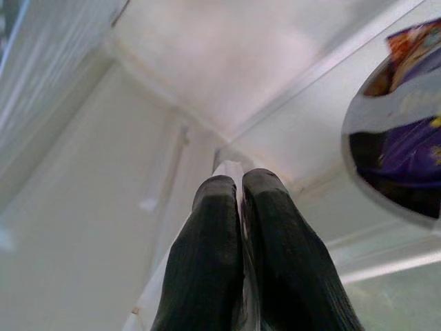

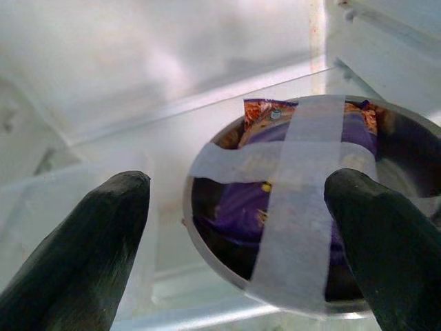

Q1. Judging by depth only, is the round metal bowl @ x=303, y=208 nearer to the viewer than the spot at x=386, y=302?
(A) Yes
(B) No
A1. B

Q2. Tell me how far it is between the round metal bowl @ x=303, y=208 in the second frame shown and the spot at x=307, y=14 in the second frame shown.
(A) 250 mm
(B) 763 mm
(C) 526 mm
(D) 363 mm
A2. A

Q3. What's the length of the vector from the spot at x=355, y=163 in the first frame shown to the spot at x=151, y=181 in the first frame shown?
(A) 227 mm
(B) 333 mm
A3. A

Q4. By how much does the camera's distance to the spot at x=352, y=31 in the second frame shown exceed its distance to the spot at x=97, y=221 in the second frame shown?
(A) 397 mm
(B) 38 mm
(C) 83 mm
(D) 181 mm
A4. D

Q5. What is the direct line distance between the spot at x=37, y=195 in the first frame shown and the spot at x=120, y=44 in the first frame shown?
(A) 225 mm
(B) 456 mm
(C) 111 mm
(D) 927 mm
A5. A

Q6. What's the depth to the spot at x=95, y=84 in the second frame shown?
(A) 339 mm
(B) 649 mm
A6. A

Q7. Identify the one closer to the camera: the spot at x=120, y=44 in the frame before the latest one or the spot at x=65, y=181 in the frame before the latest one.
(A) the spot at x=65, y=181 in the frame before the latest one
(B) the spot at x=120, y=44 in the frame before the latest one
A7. A

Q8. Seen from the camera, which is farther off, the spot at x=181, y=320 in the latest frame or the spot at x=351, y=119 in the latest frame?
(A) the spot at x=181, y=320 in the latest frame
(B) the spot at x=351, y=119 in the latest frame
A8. B

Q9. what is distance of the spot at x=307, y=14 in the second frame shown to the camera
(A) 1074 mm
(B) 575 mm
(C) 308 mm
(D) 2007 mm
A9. C

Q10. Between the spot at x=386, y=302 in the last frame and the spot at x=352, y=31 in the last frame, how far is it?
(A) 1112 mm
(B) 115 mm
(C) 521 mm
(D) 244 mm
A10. D

